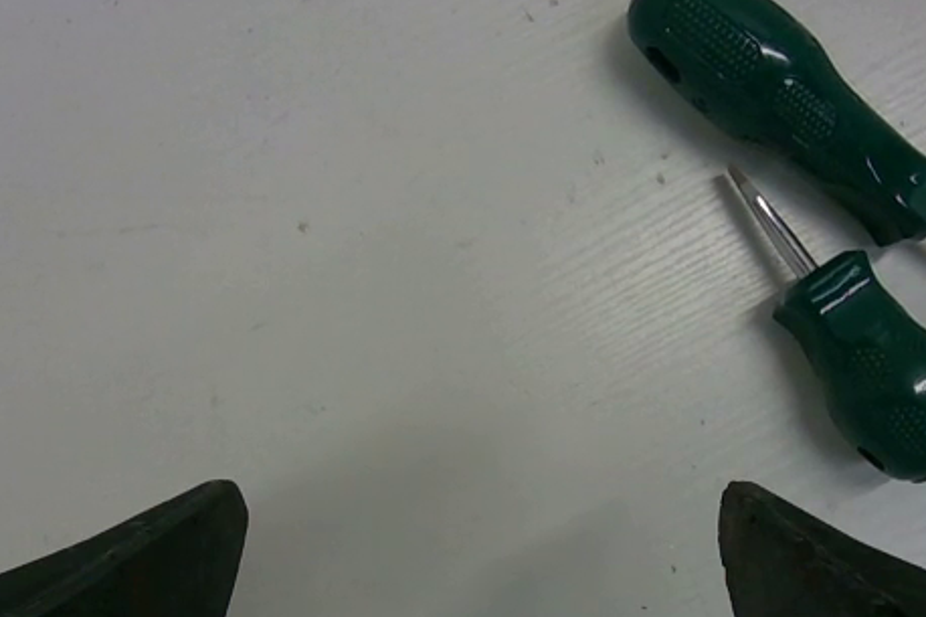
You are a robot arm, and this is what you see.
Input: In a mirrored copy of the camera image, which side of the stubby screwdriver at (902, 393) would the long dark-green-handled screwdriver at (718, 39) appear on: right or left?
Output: right
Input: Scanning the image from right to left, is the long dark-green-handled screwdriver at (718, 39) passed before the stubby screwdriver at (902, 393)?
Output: no
